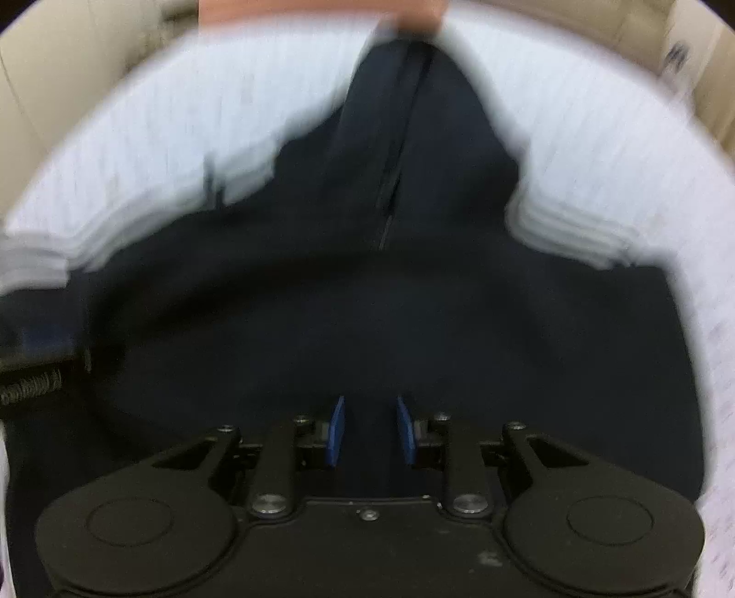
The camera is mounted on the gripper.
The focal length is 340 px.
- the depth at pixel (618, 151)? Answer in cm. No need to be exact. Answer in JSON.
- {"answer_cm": 36}
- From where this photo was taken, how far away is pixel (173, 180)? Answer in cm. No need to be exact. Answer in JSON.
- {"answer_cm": 25}
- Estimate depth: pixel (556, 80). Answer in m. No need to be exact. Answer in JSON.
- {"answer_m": 0.49}
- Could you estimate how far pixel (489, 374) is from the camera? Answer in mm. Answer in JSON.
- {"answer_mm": 157}
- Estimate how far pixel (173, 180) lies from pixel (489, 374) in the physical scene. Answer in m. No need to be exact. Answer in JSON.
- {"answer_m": 0.29}
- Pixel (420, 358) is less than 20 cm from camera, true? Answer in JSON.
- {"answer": true}
